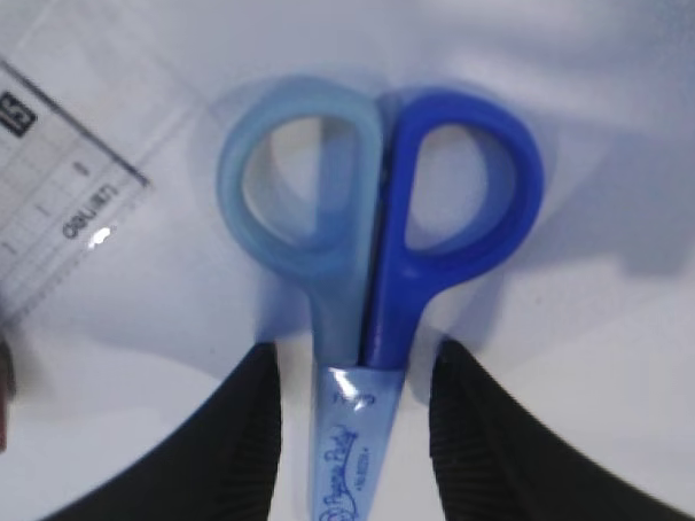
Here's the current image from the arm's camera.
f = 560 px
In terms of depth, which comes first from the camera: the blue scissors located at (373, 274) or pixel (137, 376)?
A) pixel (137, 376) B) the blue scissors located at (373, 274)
B
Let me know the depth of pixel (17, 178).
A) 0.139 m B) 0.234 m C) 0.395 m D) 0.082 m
D
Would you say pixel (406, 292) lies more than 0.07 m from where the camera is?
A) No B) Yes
B
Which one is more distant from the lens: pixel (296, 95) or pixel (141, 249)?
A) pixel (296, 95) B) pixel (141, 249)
B
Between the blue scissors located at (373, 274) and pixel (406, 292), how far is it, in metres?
0.007 m
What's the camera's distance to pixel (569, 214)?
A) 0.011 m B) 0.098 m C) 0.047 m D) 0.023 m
B
